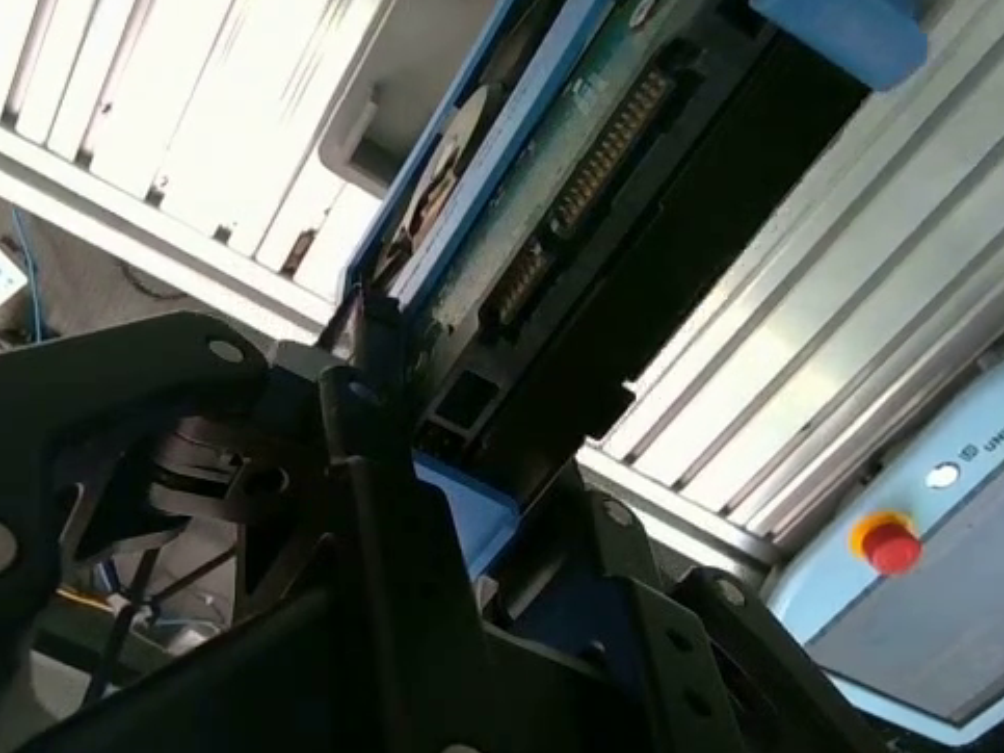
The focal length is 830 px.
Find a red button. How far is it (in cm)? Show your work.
Location: (890, 546)
Edges: (872, 528), (912, 568)
Size in the image = √((912 - 872)² + (568 - 528)²) = 57 px
Real size ≈ 3.2 cm
Depth = focal length · real size / size in the image = 830 · 3.2 / 57 = 46.6 cm
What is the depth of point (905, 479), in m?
0.476
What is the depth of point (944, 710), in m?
0.585
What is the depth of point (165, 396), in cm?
9.7
